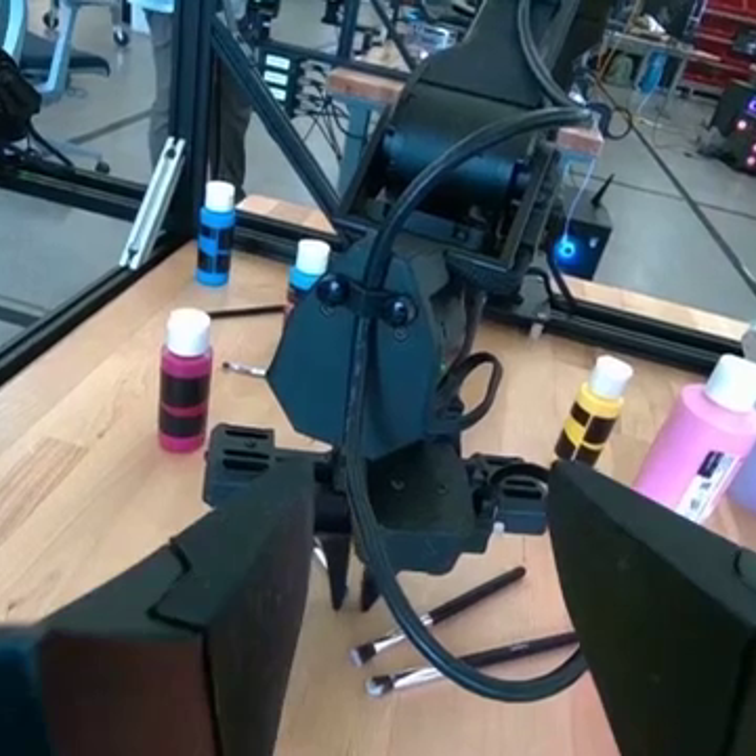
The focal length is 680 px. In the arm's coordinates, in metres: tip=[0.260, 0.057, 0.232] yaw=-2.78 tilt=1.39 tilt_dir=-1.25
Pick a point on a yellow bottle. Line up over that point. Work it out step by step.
Yellow bottle: at (595, 410)
Where the gripper would land: below the picture
Gap right in the picture: about 0.188 m
Gap up in the picture: about 0.333 m
Picture right, in the arm's axes = (cos(yaw), sin(yaw)) = (cos(-2.78), sin(-2.78)) = (-0.935, -0.354)
Picture up, in the arm's axes = (-sin(yaw), cos(yaw)) = (0.354, -0.935)
Move = gap right * picture right + gap up * picture up = 0.188 * (-0.935, -0.354) + 0.333 * (0.354, -0.935) = (-0.058, -0.378) m
New position = tip + move = (0.260, 0.057) + (-0.058, -0.378) = (0.202, -0.321) m
Distance to move = sqrt((-0.058)^2 + (-0.378)^2) = 0.382 m
Already lined up (within 0.02 m)? 0.382 >= 0.02, so no
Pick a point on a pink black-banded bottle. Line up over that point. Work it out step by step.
Pink black-banded bottle: at (190, 355)
Where the gripper would land: below the picture
Gap right in the picture: about -0.101 m
Gap up in the picture: about 0.300 m
Picture right, in the arm's axes = (cos(yaw), sin(yaw)) = (cos(-2.78), sin(-2.78)) = (-0.935, -0.354)
Picture up, in the arm's axes = (-sin(yaw), cos(yaw)) = (0.354, -0.935)
Move = gap right * picture right + gap up * picture up = -0.101 * (-0.935, -0.354) + 0.300 * (0.354, -0.935) = (0.201, -0.245) m
New position = tip + move = (0.260, 0.057) + (0.201, -0.245) = (0.461, -0.188) m
Distance to move = sqrt(0.201^2 + (-0.245)^2) = 0.317 m
Already lined up (within 0.02 m)? 0.317 >= 0.02, so no
